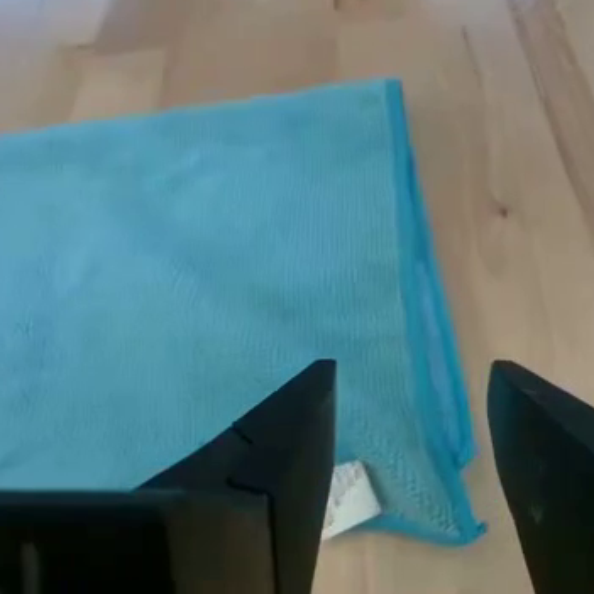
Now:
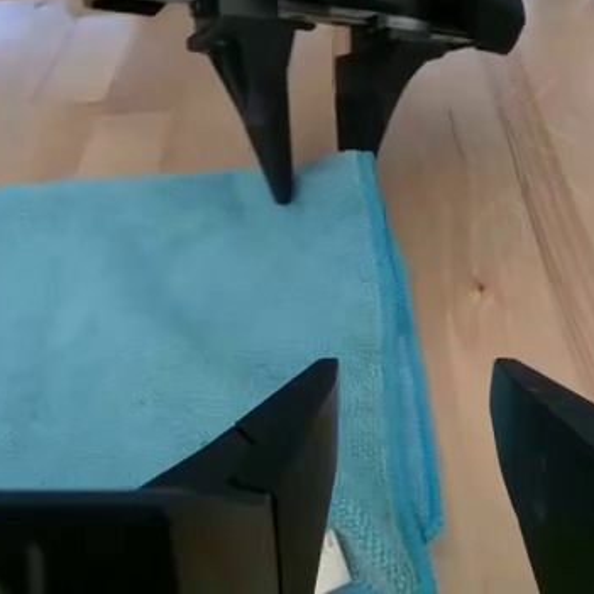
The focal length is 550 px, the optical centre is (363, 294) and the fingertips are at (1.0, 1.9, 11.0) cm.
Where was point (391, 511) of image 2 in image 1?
[420, 439]
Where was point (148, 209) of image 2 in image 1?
[148, 147]
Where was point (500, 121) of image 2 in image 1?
[518, 35]
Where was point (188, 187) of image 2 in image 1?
[190, 122]
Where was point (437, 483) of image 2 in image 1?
[466, 407]
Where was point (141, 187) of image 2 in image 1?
[141, 125]
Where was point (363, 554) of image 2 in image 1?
[393, 483]
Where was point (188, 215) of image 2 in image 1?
[191, 152]
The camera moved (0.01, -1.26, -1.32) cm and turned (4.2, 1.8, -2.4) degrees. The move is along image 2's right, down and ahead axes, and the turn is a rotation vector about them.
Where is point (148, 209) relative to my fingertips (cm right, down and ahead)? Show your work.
Same point in image 1: (148, 147)
Lens distortion: small
Corrected for the turn = (148, 147) rotated by (-4.2, -1.8, 2.4) degrees = (137, 179)
Parallax in y = 179 − 209 = -30 px
Pixels from centre = 179 − 294 = -115 px
Depth = (focal length × move down − pixels from centre × move ahead) / parallax = (550 × (-1.26) − (-115) × (-1.32)) / (-30) = (-693 − 151.8) / (-30) = -844.8 / (-30) = 28.2 cm
Right of the camera = (x − centre x) × depth / focal length = (148 − 363) × 28.2 / 550 = -11.0 cm
Down from the camera = (y − centre y) × depth / focal length = (209 − 294) × 28.2 / 550 = -4.4 cm
From the fingertips = (right, down, depth) − fingertips = (-11.0, -4.4, 28.2) − (1.0, 1.9, 11.0) = (-12.0, -6.3, 17.2) cm
Would closing now pinch that exact spot? no
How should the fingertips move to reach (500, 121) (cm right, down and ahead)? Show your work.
Same point in image 1: (518, 35)
Lens distortion: small
Corrected for the turn = (518, 35) rotated by (-4.2, -1.8, 2.4) degrees = (505, 91)
Parallax in y = 91 − 121 = -30 px
Pixels from centre = 91 − 294 = -203 px
Depth = (focal length × move down − pixels from centre × move ahead) / parallax = (550 × (-1.26) − (-203) × (-1.32)) / (-30) = (-693 − 267.96) / (-30) = -960.96 / (-30) = 32.0 cm
Right of the camera = (x − centre x) × depth / focal length = (500 − 363) × 32.0 / 550 = 8.0 cm
Down from the camera = (y − centre y) × depth / focal length = (121 − 294) × 32.0 / 550 = -10.1 cm
From the fingertips = (right, down, depth) − fingertips = (8.0, -10.1, 32.0) − (1.0, 1.9, 11.0) = (7.0, -12.0, 21.0) cm
Would closing now pinch that exact spot? no
